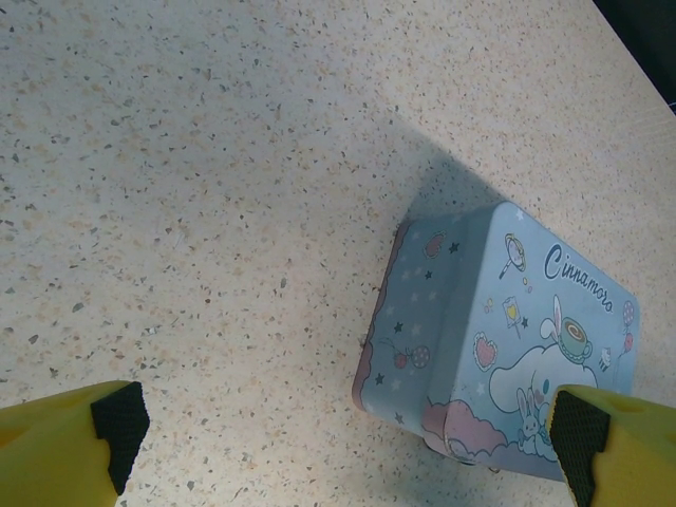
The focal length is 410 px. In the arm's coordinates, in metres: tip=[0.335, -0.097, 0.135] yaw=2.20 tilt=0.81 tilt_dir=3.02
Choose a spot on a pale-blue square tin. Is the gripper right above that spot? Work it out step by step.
Pale-blue square tin: at (507, 338)
Where the gripper would land: (193, 343)
Gap right in the image: about 0.133 m
Gap up in the image: about 0.001 m
Image right, in the arm's axes = (cos(yaw), sin(yaw)) = (cos(2.20), sin(2.20)) = (-0.589, 0.808)
Image up, in the arm's axes = (-sin(yaw), cos(yaw)) = (-0.808, -0.589)
Move = gap right * image right + gap up * image up = 0.133 * (-0.589, 0.808) + 0.001 * (-0.808, -0.589) = (-0.079, 0.107) m
New position = tip + move = (0.335, -0.097) + (-0.079, 0.107) = (0.256, 0.010) m
Length of the move = sqrt((-0.079)^2 + 0.107^2) = 0.133 m
Lined up (within 0.02 m)? 0.133 >= 0.02, so no
